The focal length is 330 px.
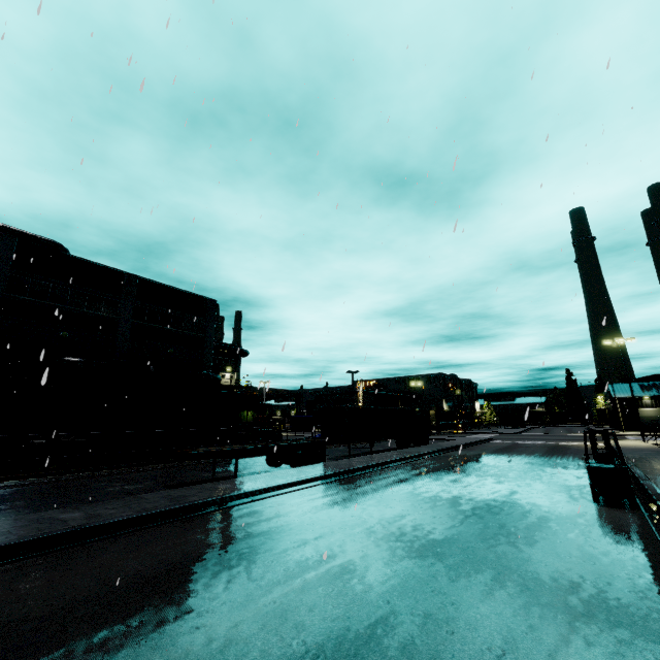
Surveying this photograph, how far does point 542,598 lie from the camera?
511cm

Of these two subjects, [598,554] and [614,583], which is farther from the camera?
[598,554]

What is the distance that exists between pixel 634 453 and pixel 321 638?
28077mm

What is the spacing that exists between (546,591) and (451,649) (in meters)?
2.41

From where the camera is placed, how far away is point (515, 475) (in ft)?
52.2

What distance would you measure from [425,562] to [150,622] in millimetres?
4775

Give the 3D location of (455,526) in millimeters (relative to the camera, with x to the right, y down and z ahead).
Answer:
(3260, 5111, 8586)

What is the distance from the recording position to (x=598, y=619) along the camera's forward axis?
4.57m

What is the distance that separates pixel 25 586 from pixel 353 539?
20.3 ft

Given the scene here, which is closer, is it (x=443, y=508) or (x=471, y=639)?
(x=471, y=639)

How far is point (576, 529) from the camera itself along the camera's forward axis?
8.22m

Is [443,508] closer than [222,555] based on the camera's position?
No

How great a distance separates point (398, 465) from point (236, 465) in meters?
9.60

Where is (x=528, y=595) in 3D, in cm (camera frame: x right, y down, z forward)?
(313, 419, 520)

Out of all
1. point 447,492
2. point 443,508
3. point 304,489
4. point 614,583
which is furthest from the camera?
point 304,489

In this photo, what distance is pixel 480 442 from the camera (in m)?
36.4

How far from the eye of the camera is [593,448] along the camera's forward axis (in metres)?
12.5

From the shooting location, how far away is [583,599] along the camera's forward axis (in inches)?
199

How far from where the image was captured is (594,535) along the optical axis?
7.78 meters

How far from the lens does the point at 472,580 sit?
5727 millimetres

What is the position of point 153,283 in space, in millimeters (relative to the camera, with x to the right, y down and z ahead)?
(-16220, -4303, 30266)

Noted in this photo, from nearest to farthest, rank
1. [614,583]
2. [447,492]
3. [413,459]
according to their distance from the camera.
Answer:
[614,583] → [447,492] → [413,459]

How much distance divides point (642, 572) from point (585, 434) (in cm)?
731
